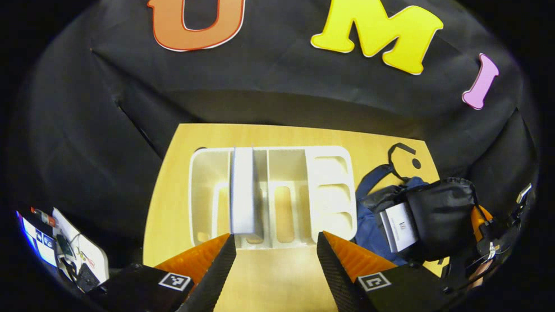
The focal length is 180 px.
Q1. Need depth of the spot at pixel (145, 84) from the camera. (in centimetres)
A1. roughly 42.1 centimeters

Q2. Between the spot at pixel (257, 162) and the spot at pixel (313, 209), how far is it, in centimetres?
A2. roughly 16.5 centimeters

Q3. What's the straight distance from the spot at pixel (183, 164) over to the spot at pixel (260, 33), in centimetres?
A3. roughly 47.6 centimeters

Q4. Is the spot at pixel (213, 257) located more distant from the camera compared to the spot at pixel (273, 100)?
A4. nope

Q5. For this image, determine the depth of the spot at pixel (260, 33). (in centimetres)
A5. roughly 32.4 centimeters

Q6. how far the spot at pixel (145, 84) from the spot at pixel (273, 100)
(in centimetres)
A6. roughly 43.8 centimeters

